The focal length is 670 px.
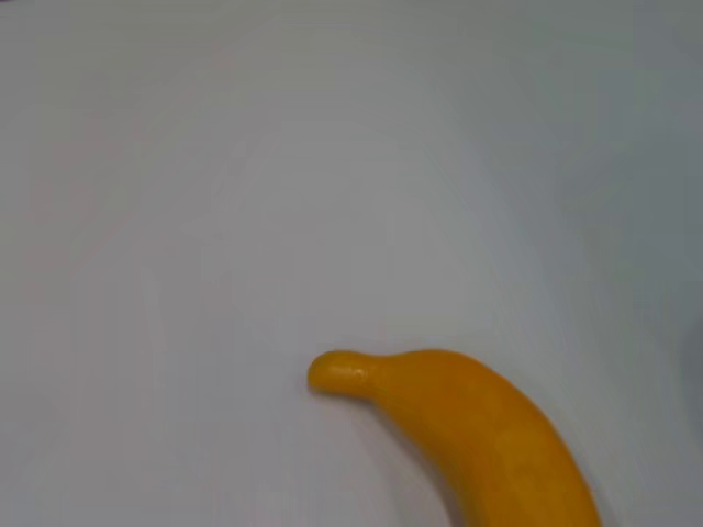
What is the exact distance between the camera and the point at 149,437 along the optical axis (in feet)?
0.791

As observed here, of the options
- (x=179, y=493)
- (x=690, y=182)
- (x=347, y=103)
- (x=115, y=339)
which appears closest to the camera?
(x=179, y=493)

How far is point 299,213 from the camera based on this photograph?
0.321 m

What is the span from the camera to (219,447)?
238mm

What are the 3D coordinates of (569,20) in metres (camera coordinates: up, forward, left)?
(0.160, 0.438, -0.146)

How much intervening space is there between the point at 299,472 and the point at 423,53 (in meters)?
0.281

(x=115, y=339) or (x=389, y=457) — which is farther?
(x=115, y=339)

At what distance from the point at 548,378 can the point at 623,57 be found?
0.248 metres

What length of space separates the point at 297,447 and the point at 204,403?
0.129 feet

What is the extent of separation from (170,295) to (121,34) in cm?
22.5

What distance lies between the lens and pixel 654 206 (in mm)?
322

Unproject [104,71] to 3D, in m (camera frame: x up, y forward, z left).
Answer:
(0.117, 0.404, 0.143)

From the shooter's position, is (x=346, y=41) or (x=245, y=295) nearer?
(x=245, y=295)

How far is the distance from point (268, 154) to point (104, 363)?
5.59 inches

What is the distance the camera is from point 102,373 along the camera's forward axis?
0.260 meters

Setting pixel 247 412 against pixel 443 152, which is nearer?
pixel 247 412

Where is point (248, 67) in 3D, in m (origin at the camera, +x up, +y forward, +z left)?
(0.120, 0.406, 0.058)

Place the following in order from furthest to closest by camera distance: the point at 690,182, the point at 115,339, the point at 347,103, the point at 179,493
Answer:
1. the point at 347,103
2. the point at 690,182
3. the point at 115,339
4. the point at 179,493

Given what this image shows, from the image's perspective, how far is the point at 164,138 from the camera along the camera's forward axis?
361mm

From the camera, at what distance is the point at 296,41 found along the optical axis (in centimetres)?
42.4

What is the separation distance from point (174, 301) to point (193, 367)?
3.6 centimetres

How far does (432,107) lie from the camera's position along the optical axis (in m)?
0.379

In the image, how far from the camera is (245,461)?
0.235m
